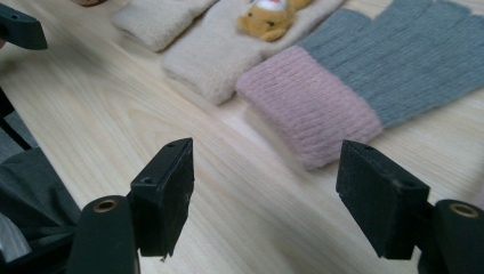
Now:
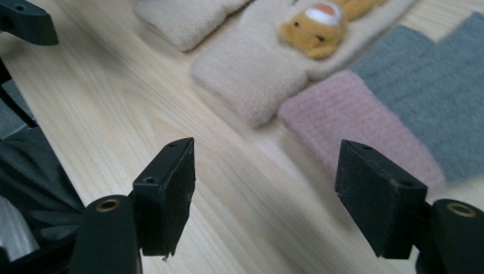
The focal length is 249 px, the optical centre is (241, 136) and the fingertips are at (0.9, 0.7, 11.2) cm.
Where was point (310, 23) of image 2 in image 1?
[259, 11]
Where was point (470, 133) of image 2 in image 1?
[400, 83]
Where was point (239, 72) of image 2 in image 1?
[201, 58]
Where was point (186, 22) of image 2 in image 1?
[156, 25]
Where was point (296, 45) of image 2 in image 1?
[251, 32]
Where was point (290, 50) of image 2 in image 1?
[247, 38]
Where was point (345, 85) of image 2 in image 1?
[292, 56]
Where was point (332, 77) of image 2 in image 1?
[281, 52]
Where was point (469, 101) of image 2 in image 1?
[399, 59]
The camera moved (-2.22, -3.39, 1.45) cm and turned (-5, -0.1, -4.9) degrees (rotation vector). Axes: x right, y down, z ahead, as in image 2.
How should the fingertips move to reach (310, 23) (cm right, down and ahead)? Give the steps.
Match in image 1: (259, 11)
Lens distortion: small
Corrected for the turn = (259, 11) rotated by (5, 0.1, 4.9) degrees = (272, -15)
Parallax in x = 272 - 310 = -38 px
Pixels from centre = 272 - 241 = 31 px
Depth = (focal length * move right - pixels from centre * move ahead) / parallax = (249 * (-2.22) - 31 * 1.45) / (-38) = (-552.78 - 44.95) / (-38) = -597.73 / (-38) = 15.7 cm
Right of the camera = (x - centre x) * depth / focal length = (310 - 241) * 15.7 / 249 = 4.4 cm
Down from the camera = (y - centre y) * depth / focal length = (23 - 136) * 15.7 / 249 = -7.1 cm
From the fingertips = (right, down, depth) - fingertips = (4.4, -7.1, 15.7) - (0.9, 0.7, 11.2) = (3.5, -7.8, 4.5) cm
Between the fingers? no
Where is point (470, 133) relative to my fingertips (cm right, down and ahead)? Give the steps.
Match in image 1: (400, 83)
Lens distortion: small
Corrected for the turn = (400, 83) rotated by (5, 0.1, 4.9) degrees = (409, 74)
Parallax in x = 409 - 470 = -61 px
Pixels from centre = 409 - 241 = 168 px
Depth = (focal length * move right - pixels from centre * move ahead) / parallax = (249 * (-2.22) - 168 * 1.45) / (-61) = (-552.78 - 243.6) / (-61) = -796.38 / (-61) = 13.1 cm
Right of the camera ≈ 12.2 cm
Down from the camera ≈ -0.2 cm
From the fingertips = (right, down, depth) - fingertips = (12.2, -0.2, 13.1) - (0.9, 0.7, 11.2) = (11.3, -0.9, 1.9) cm
Between the fingers? no
